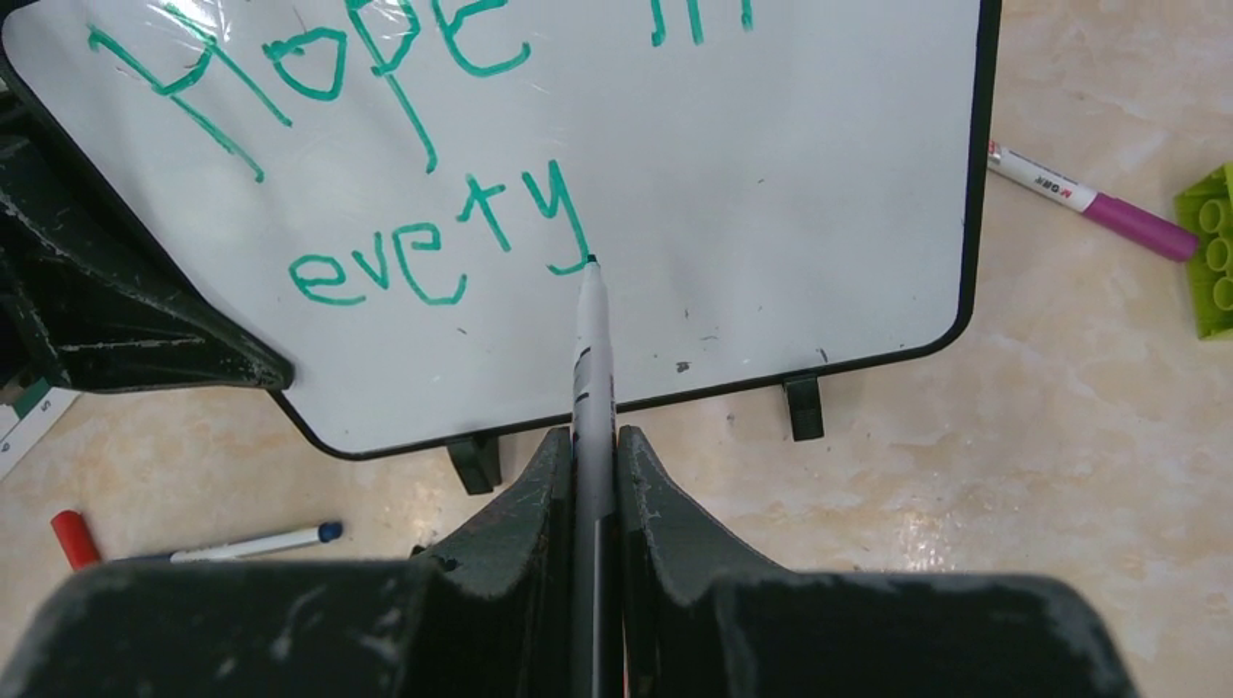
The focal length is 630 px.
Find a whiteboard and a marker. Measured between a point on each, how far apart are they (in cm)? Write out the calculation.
Whiteboard: at (378, 160), depth ≈ 21.6 cm
Marker: at (1140, 226), depth ≈ 25.9 cm
Difference across the image ≈ 30.2 cm
Depth difference = 25.9 - 21.6 = 4.3 cm
Distance = √(difference across the image² + depth difference²) = √(30.2² + 4.3²) = 30.5 cm
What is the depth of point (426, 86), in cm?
20.0
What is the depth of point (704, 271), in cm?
24.2
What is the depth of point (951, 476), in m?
0.267
